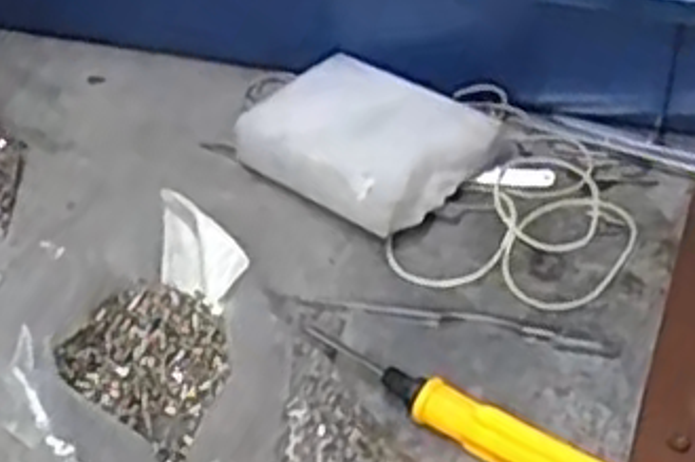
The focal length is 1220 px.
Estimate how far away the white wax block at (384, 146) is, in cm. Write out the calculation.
Opposite edges: (264, 97), (455, 193)
Real span ≈ 8.1 cm
Span in pixels = √((455 - 264)² + (193 - 97)²) = 214 px
Depth = focal length × real span / span in pixels = 1220 × 8.1 / 214 = 46.2 cm
